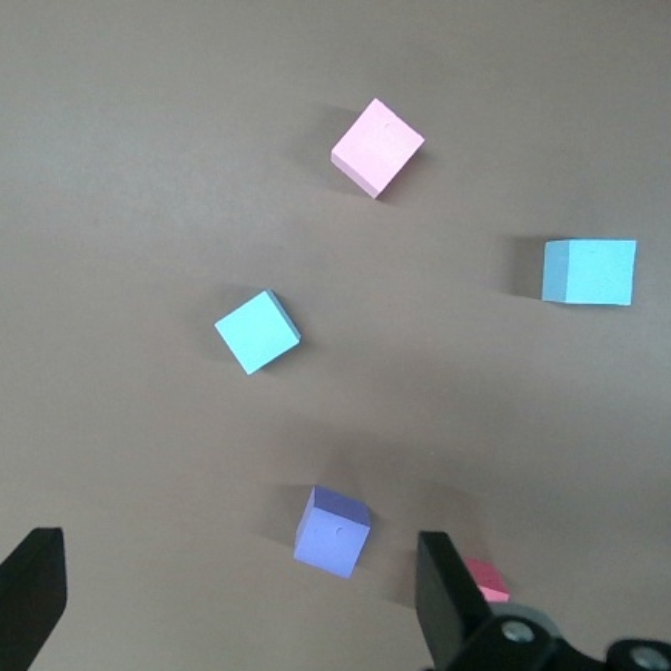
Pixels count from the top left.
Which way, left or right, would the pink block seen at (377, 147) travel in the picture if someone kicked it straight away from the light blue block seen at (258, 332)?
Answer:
right
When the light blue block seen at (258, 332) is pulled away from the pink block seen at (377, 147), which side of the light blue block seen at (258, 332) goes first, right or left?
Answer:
left
